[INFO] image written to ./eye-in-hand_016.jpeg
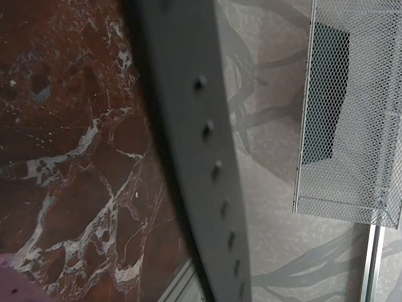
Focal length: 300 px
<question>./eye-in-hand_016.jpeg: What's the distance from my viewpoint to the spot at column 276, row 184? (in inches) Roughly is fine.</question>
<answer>25in.</answer>
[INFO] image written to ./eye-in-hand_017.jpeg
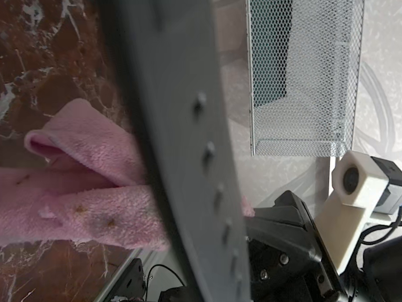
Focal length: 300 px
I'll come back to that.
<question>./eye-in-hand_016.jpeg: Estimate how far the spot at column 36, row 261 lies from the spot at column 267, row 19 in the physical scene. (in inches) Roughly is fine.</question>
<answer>21in.</answer>
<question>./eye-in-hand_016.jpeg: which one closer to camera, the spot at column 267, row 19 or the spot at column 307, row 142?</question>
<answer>The spot at column 307, row 142.</answer>
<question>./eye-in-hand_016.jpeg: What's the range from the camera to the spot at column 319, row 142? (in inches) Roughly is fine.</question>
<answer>19in.</answer>
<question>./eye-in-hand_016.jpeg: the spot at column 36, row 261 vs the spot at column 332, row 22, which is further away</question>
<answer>The spot at column 332, row 22.</answer>
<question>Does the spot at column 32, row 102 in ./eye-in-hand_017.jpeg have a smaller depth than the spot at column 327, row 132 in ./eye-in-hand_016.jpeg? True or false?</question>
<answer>True.</answer>
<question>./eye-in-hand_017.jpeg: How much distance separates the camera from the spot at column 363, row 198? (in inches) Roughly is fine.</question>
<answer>8in.</answer>
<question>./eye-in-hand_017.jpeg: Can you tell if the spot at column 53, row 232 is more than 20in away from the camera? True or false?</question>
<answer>False.</answer>
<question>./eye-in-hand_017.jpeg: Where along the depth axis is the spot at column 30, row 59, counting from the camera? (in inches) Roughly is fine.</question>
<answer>13in.</answer>
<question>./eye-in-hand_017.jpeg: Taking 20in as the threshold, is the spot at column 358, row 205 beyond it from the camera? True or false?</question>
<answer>False.</answer>
